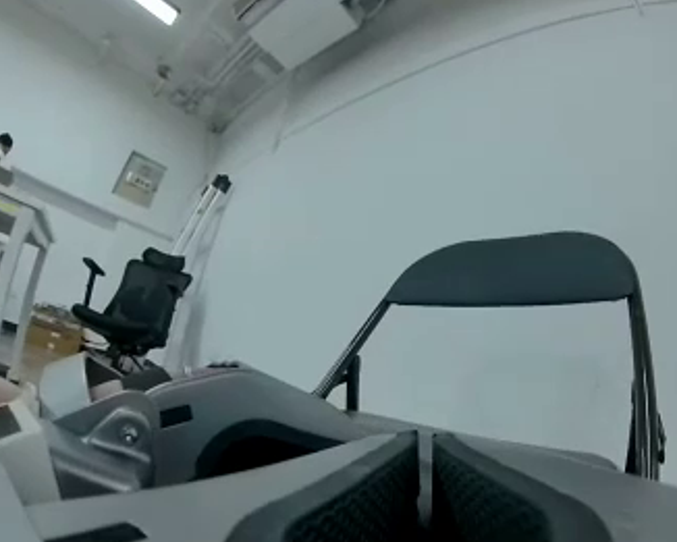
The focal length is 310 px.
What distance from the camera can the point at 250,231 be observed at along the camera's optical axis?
2340 mm

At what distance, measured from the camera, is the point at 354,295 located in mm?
1352

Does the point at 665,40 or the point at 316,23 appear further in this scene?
the point at 316,23

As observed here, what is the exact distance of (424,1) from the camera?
6.267ft

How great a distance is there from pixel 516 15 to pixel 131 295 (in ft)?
9.683

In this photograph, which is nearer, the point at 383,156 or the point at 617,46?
the point at 617,46

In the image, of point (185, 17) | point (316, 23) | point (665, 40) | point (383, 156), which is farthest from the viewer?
point (185, 17)

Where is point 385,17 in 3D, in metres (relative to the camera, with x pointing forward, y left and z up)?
(2.210, -0.279, 2.132)

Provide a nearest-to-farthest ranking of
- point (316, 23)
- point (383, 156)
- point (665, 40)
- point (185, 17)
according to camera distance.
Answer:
point (665, 40)
point (383, 156)
point (316, 23)
point (185, 17)

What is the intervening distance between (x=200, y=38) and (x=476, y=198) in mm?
3404

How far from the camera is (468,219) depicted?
3.477 feet

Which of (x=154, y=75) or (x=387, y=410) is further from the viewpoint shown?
(x=154, y=75)

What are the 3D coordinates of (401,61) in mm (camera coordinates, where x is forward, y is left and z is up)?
(1763, -344, 1348)

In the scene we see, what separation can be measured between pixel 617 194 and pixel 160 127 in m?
4.474

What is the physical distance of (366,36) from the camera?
228.9cm

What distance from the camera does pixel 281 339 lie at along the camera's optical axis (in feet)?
5.358

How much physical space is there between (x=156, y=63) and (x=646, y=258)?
467.8cm

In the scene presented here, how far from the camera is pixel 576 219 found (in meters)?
0.770

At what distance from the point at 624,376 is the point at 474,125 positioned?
1114 millimetres

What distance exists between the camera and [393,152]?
1.492 m

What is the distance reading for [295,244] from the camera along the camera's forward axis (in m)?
1.826

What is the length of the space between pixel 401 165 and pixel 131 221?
3258 millimetres

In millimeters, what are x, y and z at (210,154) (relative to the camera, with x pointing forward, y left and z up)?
(4028, 1714, 1496)
